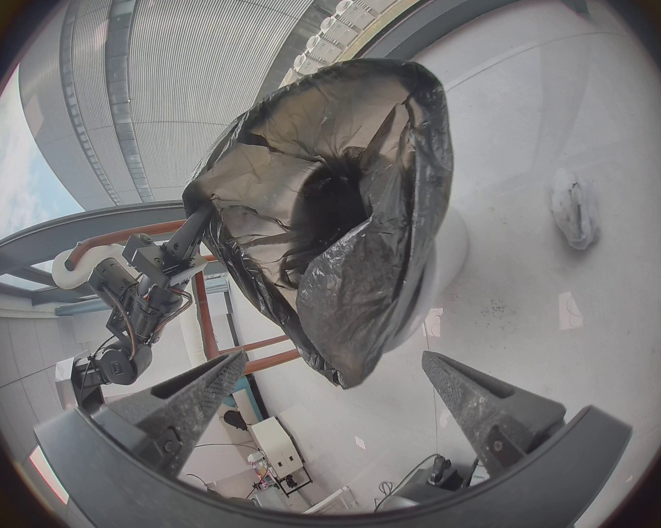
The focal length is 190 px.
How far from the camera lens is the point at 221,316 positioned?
2.813 m

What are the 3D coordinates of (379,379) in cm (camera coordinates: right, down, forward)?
(14.3, 33.9, 48.4)

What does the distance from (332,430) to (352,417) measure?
1.051ft

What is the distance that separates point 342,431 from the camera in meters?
0.704

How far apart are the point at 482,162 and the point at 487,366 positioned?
0.367m

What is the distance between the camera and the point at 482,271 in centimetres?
26.3

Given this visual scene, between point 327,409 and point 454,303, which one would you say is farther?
point 327,409

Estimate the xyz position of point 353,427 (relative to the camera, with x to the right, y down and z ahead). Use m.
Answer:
(0.096, 0.697, 0.627)

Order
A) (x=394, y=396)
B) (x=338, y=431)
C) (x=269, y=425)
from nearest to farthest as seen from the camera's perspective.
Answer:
(x=394, y=396), (x=338, y=431), (x=269, y=425)

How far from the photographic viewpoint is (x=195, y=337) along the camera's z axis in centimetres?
32.7

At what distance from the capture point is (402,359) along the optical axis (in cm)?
41.4

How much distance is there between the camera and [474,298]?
0.912ft

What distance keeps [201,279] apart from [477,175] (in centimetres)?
68.0

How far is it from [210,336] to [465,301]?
58.0 centimetres

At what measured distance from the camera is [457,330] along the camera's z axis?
30.6 cm

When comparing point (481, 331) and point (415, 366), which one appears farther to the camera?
point (415, 366)

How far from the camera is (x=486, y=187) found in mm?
237

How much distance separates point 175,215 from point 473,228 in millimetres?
1093

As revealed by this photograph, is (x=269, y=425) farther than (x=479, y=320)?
Yes

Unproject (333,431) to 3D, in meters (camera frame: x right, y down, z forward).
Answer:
(0.010, 0.896, 0.788)

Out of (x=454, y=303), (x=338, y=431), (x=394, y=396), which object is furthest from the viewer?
(x=338, y=431)

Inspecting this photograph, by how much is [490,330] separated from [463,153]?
0.317 metres

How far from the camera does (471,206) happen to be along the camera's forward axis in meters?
0.263
